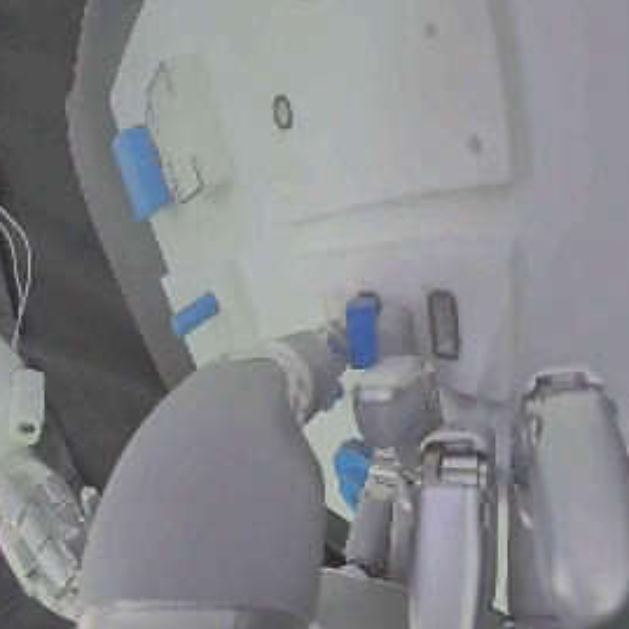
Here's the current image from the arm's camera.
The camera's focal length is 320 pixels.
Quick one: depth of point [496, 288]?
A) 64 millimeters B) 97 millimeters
B
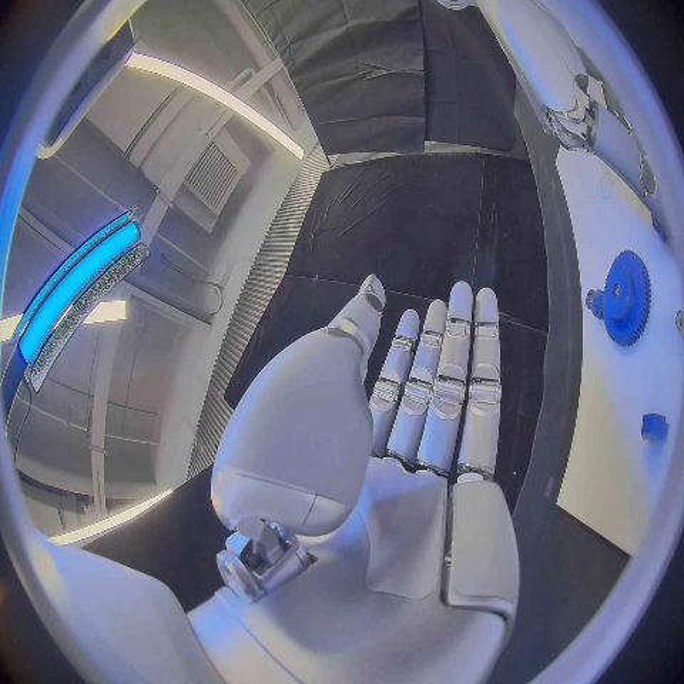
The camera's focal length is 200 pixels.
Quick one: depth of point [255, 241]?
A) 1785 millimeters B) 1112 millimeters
A
